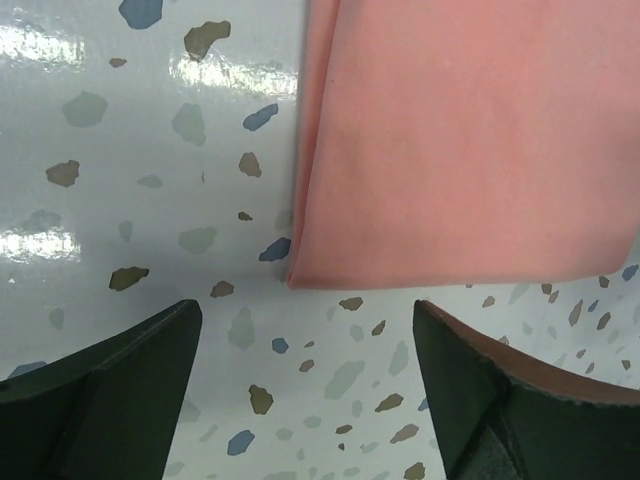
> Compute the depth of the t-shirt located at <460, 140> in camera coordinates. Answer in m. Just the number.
0.194
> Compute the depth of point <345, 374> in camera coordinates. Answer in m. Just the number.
0.212
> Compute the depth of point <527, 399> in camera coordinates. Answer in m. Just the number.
0.067
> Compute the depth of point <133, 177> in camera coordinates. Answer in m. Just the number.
0.145
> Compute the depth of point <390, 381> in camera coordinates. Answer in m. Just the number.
0.227
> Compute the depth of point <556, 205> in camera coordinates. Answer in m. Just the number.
0.228
